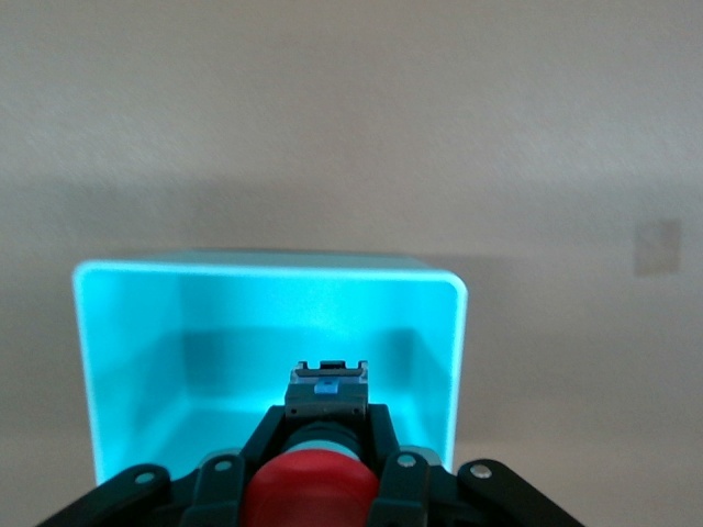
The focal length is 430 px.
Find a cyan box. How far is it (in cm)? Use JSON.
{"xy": [196, 335], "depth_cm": 23.5}
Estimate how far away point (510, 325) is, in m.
0.234
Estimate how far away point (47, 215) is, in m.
0.223
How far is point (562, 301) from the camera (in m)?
0.231
